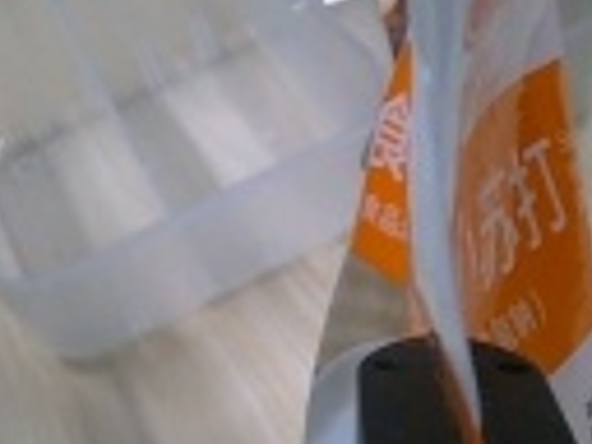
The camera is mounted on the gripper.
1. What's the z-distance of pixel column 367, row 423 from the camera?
8.9 centimetres, roughly.
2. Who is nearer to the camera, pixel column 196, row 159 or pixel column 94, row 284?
Pixel column 94, row 284 is closer.
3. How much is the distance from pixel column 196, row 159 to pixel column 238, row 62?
Best guess: 5.7 centimetres.
